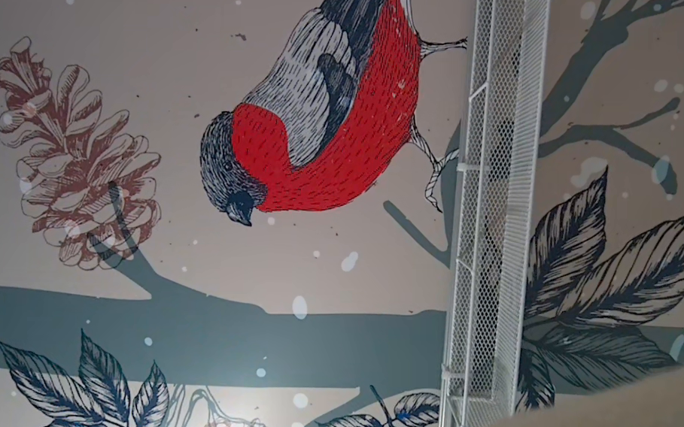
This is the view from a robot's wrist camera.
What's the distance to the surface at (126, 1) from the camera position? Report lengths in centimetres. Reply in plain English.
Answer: The surface at (126, 1) sits about 60.4 centimetres away.
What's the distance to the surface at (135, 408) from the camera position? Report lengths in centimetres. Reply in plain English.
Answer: The surface at (135, 408) sits about 62.4 centimetres away.
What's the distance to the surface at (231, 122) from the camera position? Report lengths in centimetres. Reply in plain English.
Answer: The surface at (231, 122) sits about 59.8 centimetres away.
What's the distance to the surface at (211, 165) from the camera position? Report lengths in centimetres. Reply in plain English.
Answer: The surface at (211, 165) sits about 60.3 centimetres away.
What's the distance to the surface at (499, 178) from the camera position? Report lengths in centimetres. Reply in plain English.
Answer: The surface at (499, 178) sits about 52.0 centimetres away.
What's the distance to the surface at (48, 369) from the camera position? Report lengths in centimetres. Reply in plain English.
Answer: The surface at (48, 369) sits about 63.2 centimetres away.
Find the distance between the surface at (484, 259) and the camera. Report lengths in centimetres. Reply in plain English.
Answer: 52.6 centimetres, roughly.
